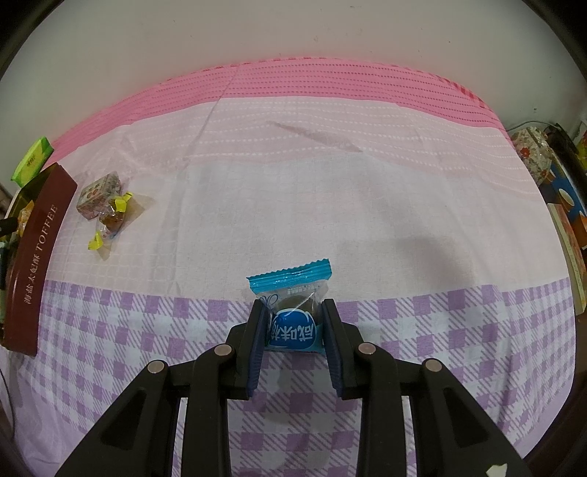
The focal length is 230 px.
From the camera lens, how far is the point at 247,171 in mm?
174

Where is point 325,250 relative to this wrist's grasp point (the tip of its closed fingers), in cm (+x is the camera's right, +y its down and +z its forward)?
(2.0, -3.7, 1.3)

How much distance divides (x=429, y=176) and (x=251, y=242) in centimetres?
16.3

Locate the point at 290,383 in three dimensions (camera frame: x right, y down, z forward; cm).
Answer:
(-0.1, 7.3, 10.9)

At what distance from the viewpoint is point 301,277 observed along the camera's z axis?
11.3 cm

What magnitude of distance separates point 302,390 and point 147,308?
112mm

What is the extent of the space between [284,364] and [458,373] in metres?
0.11

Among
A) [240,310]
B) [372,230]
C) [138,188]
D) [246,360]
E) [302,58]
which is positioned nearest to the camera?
[246,360]

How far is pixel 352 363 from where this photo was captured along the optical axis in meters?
0.07

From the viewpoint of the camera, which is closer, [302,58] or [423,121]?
[423,121]

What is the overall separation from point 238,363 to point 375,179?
6.30 inches

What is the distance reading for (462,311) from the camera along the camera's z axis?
11.6 centimetres

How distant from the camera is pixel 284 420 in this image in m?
0.10

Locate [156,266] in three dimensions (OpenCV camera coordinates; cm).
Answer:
(-9.7, 1.2, 14.0)

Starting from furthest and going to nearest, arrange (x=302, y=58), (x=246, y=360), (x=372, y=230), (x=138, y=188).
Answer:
1. (x=302, y=58)
2. (x=138, y=188)
3. (x=372, y=230)
4. (x=246, y=360)

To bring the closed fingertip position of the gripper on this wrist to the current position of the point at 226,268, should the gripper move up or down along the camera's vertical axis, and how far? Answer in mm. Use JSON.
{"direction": "up", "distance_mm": 25}

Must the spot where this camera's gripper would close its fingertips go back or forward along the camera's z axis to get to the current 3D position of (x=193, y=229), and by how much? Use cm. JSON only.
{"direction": "forward", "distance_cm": 2.2}

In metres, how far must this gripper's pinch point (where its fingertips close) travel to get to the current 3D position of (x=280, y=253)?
0.04

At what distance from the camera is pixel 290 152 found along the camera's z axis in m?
0.18

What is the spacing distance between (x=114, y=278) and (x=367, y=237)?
19.2 cm

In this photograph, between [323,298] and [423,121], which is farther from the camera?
[423,121]

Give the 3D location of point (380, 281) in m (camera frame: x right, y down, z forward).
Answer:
(0.054, 0.020, 0.132)

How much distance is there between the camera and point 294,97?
0.23m

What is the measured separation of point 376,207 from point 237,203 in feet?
0.33

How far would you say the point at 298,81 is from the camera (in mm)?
251

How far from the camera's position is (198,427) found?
43mm

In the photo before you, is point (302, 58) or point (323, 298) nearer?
point (323, 298)
